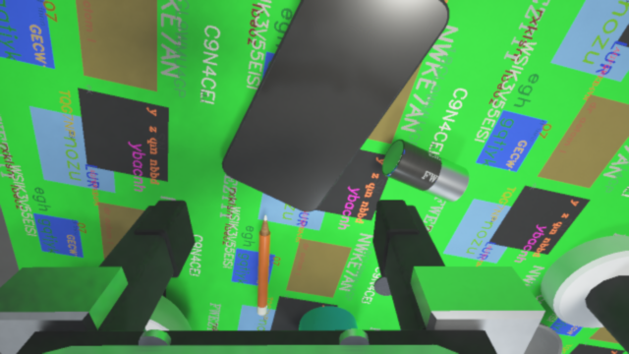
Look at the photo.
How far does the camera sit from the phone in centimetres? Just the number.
19
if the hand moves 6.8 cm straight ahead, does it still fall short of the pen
Yes.
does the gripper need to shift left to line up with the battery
No.
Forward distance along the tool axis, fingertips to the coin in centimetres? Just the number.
11
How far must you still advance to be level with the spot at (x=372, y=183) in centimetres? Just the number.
11
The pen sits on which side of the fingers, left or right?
left
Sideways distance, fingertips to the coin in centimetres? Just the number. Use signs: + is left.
-7
